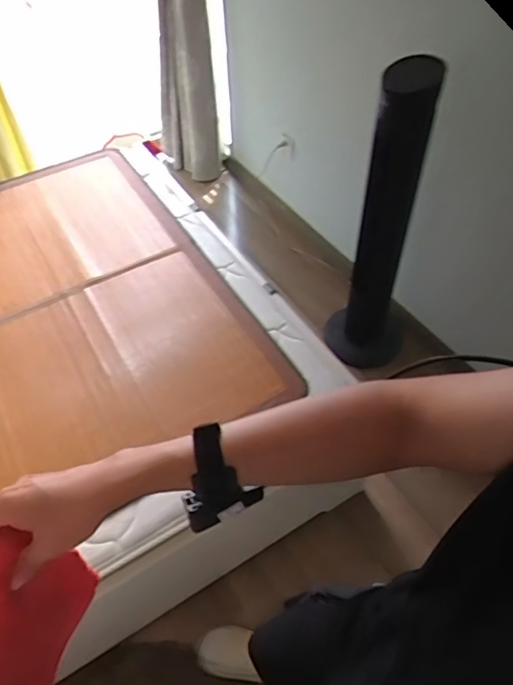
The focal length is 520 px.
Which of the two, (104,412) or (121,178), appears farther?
(121,178)

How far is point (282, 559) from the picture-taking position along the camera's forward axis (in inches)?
57.10

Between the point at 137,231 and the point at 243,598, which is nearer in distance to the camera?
the point at 243,598

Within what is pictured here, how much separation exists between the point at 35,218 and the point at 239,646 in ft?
4.895

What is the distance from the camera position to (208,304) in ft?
4.910

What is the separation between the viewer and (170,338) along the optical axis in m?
1.444

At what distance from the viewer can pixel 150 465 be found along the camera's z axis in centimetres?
40.7

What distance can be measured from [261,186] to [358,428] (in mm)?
2098

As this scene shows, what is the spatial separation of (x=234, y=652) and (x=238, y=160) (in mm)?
1970

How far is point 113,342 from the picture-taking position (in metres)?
1.414

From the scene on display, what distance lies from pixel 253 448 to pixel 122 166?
5.787 feet

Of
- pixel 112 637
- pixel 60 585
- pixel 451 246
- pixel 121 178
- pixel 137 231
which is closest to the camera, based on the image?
pixel 60 585

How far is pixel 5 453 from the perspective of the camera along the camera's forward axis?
1258 mm

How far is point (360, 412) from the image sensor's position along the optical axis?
16.25 inches

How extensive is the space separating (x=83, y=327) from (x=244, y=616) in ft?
2.960

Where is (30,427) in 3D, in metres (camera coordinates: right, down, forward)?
(-0.559, 0.211, 1.291)

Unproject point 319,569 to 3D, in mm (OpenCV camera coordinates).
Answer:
(177, 637, 1462)

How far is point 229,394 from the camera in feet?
4.209

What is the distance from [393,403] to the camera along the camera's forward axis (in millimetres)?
409

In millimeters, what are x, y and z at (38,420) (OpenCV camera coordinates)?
(-542, 195, 1298)

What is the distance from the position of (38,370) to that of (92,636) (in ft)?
2.213

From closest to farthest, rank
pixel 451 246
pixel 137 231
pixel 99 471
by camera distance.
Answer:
pixel 99 471, pixel 451 246, pixel 137 231

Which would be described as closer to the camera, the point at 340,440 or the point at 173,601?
the point at 340,440
